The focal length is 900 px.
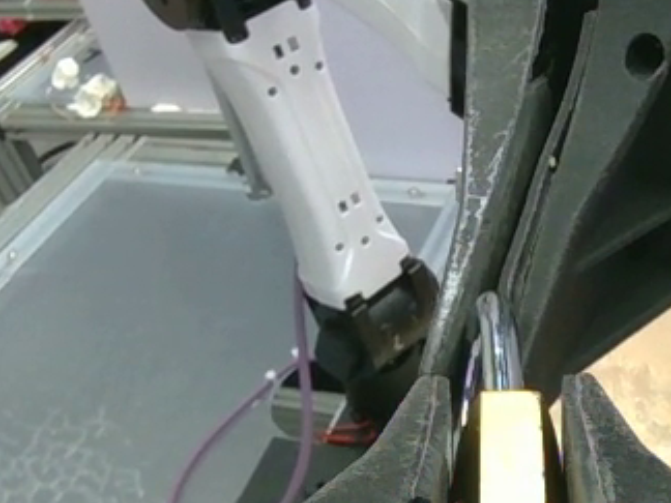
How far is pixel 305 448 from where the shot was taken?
0.69 metres

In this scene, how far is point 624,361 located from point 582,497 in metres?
0.65

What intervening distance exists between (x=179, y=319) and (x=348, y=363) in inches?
11.62

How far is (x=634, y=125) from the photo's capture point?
173mm

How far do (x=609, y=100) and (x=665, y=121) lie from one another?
23mm

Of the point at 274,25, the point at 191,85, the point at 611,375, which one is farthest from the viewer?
the point at 191,85

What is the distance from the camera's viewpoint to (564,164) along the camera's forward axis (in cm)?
17.5

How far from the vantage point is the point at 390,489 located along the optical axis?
0.306ft

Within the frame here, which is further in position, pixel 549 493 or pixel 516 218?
pixel 516 218

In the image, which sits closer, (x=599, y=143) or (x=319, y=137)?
(x=599, y=143)

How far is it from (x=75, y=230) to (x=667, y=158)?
3.004 feet

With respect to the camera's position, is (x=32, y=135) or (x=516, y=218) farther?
(x=32, y=135)

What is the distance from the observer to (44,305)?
37.35 inches

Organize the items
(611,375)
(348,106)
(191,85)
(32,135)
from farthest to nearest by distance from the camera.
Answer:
(32,135)
(191,85)
(348,106)
(611,375)

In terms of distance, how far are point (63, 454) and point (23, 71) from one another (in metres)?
0.87

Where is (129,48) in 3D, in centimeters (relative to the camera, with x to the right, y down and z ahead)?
(-24.5, -24.9, 119.6)

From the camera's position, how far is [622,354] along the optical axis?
2.318 ft

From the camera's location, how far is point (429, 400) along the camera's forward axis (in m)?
0.12

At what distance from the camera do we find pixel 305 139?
0.55 m

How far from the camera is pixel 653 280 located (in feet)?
0.67

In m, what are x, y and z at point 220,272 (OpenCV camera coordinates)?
(-0.106, 0.021, 0.918)

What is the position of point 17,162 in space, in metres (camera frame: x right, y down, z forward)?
(-0.452, -0.128, 1.441)

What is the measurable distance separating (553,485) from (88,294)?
870 mm
